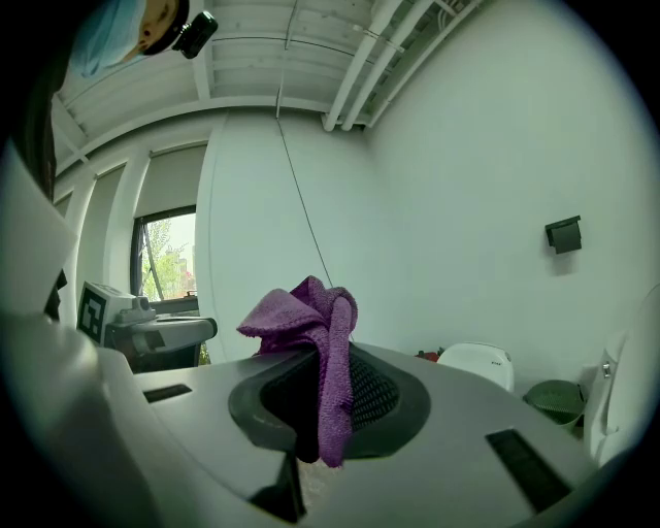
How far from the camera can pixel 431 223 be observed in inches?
40.18

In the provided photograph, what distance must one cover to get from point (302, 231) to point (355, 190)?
624 mm

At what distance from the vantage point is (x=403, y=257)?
1.315m

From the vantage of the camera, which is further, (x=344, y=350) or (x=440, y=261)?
(x=440, y=261)

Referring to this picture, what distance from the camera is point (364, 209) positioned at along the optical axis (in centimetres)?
125.8

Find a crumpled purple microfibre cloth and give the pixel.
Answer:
[309, 309]

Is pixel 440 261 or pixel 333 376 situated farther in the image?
pixel 440 261

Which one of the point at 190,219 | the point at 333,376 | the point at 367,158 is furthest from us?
the point at 367,158

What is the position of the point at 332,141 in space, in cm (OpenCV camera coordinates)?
(0.9, -120.7, 131.1)

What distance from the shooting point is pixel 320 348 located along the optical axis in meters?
0.092

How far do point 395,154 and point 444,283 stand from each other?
118.2 centimetres

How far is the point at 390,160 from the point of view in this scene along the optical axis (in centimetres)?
125.7

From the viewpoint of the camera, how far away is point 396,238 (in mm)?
1327

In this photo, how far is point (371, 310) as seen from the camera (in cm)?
110.3

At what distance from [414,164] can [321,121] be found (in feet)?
3.654

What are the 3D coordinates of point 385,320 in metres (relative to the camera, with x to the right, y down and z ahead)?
(0.414, 0.440, 1.128)

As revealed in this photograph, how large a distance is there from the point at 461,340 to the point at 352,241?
3.592 feet

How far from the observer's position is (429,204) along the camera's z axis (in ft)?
3.305
